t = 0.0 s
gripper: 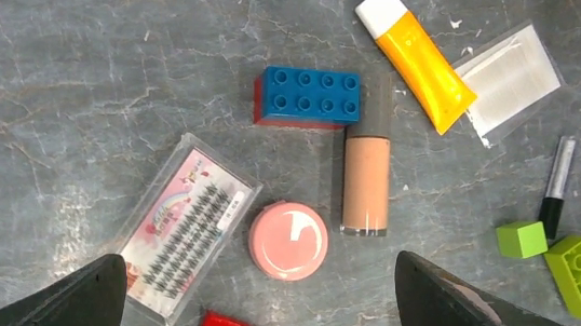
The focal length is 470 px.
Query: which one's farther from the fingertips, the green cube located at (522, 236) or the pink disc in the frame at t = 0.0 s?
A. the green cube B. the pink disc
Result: A.
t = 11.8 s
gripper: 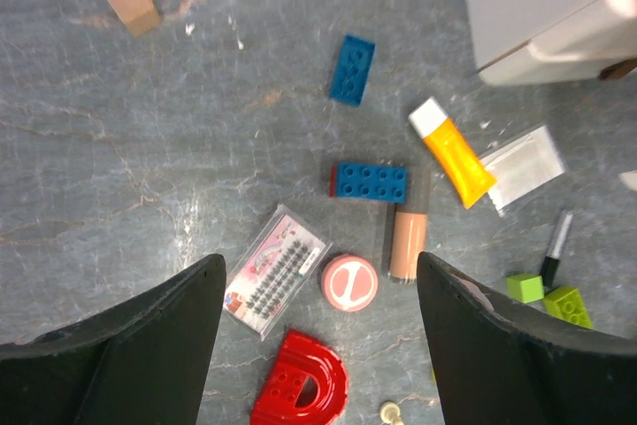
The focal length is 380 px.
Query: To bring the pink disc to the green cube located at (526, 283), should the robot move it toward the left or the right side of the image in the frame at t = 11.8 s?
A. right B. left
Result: A.
